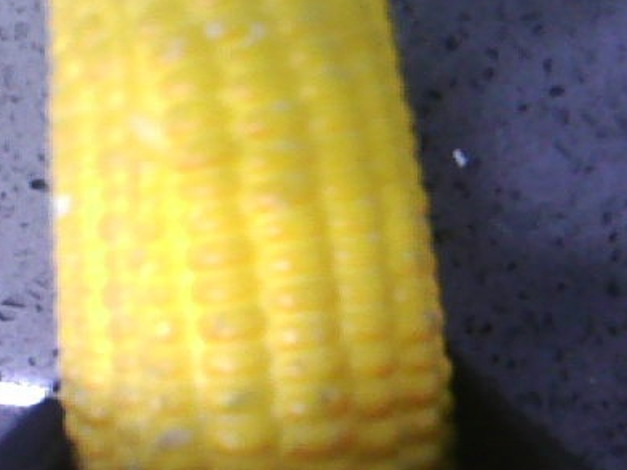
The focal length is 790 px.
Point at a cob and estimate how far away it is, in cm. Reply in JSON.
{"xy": [243, 275], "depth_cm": 7.9}
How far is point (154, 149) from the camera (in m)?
0.082
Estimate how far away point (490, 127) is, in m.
0.131
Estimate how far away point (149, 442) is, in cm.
7.9
